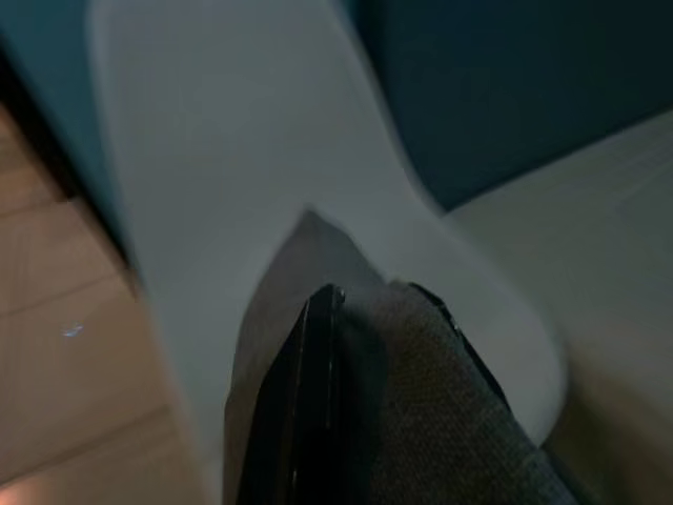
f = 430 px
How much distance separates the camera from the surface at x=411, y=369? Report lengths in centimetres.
8.3 cm
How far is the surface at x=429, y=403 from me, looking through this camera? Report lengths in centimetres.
7.7 cm
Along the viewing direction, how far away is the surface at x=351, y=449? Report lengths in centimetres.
7.5 cm
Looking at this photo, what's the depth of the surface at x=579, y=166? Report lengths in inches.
32.8 in
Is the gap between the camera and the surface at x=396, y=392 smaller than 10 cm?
yes
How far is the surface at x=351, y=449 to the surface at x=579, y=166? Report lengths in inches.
36.0 in
